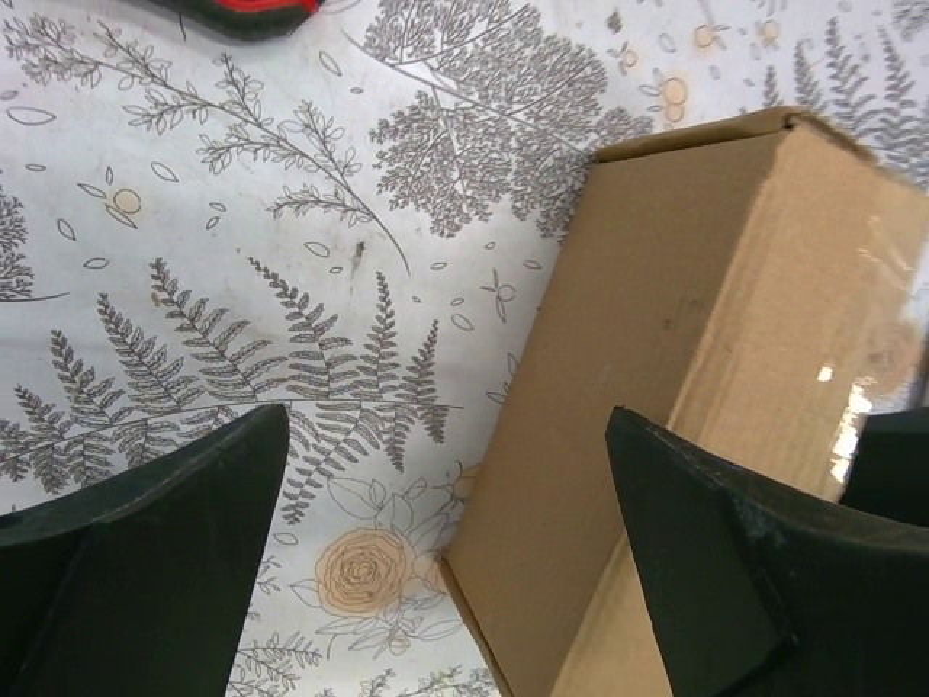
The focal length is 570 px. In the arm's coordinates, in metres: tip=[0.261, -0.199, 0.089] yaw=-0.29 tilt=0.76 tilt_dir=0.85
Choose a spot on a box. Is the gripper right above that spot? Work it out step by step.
Box: at (730, 286)
Where the gripper would land: (382, 368)
Offset right in the image ≈ 0.063 m
Offset up in the image ≈ 0.036 m
Image right, in the arm's axes = (cos(yaw), sin(yaw)) = (cos(-0.29), sin(-0.29)) = (0.958, -0.286)
Image up, in the arm's axes = (-sin(yaw), cos(yaw)) = (0.286, 0.958)
Move = offset right · image right + offset up · image up = 0.063 · (0.958, -0.286) + 0.036 · (0.286, 0.958) = (0.071, 0.016) m
Target = tip + move = (0.261, -0.199) + (0.071, 0.016) = (0.332, -0.183) m
Distance to move = √(0.071² + 0.016²) = 0.073 m
Lined up (within 0.02 m)? 0.073 ≥ 0.02, so no
